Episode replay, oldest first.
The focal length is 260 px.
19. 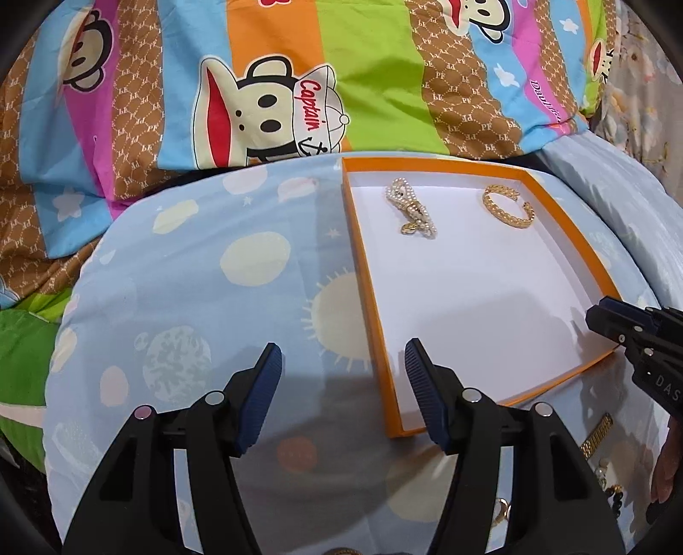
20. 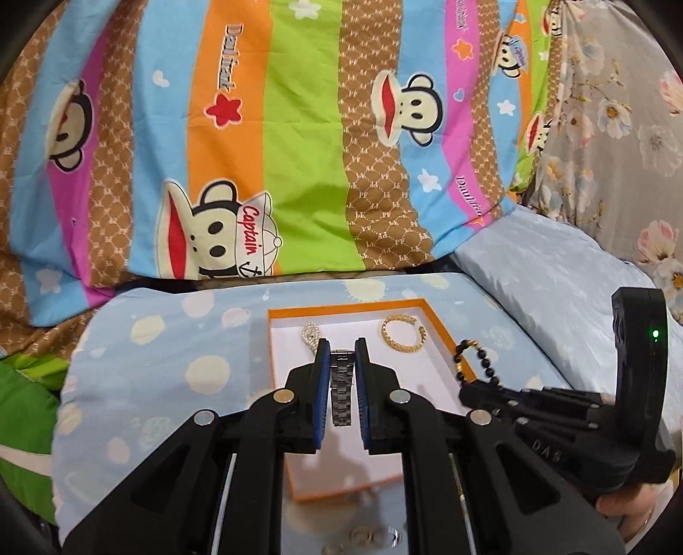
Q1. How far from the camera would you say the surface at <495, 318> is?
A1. 37.4 centimetres

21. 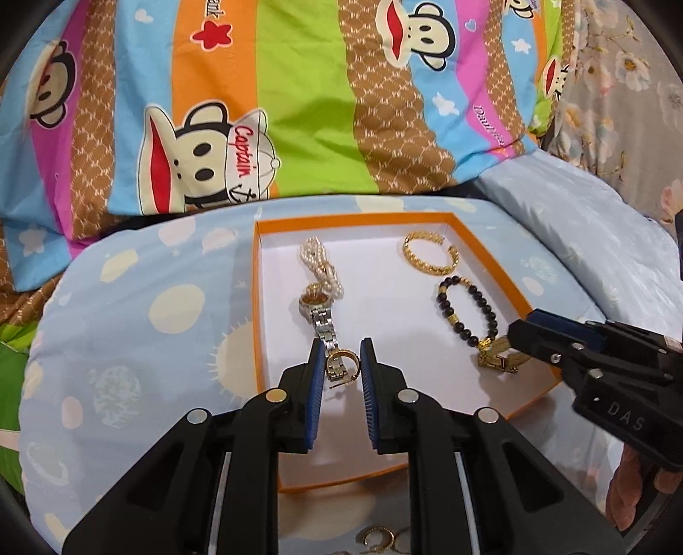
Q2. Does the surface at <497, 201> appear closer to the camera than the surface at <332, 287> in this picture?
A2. no

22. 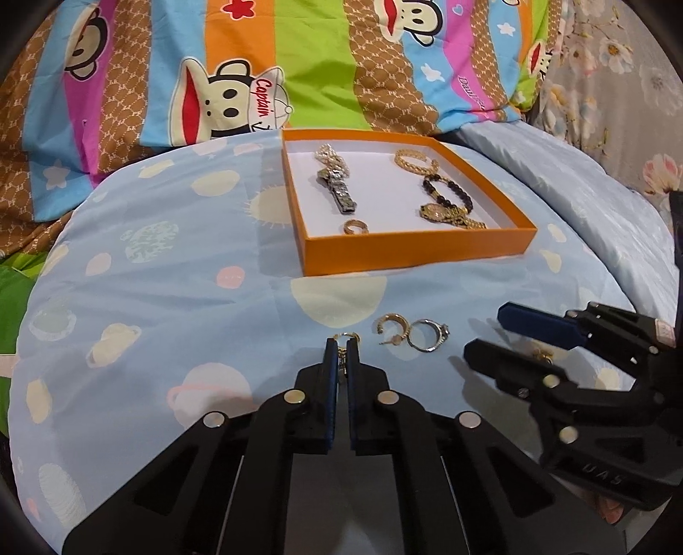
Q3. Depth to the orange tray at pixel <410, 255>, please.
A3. 16.7 centimetres

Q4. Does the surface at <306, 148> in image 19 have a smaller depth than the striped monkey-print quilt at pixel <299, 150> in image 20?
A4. yes

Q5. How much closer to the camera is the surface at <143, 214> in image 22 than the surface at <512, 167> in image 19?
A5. 3.7 centimetres

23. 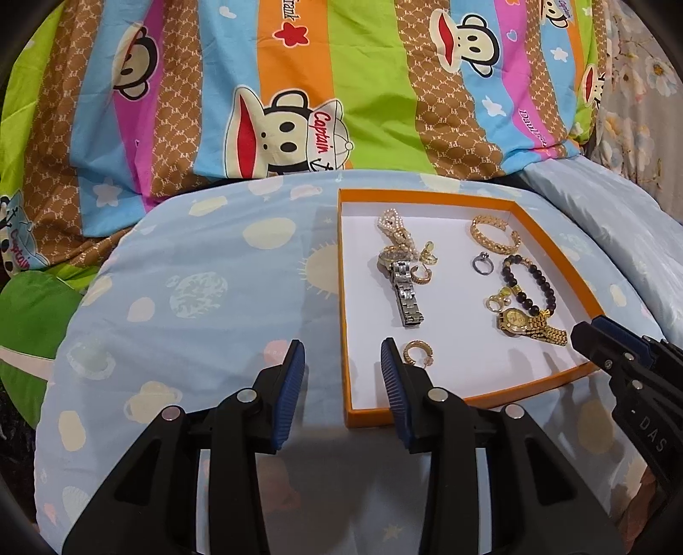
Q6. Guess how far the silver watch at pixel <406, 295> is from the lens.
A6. 17.8 centimetres

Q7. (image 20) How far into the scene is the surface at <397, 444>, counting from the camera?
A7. 6.5 centimetres

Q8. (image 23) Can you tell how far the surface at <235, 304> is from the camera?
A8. 17.8 centimetres

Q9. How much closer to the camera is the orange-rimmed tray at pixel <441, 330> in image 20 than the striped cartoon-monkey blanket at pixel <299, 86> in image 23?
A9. 4.7 centimetres

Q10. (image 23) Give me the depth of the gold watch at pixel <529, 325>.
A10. 15.2 centimetres

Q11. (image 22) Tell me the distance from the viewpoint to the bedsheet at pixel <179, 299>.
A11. 14.0 centimetres

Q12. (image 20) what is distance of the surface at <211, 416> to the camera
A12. 6.5 centimetres

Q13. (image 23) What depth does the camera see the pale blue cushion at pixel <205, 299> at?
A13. 18.1 centimetres

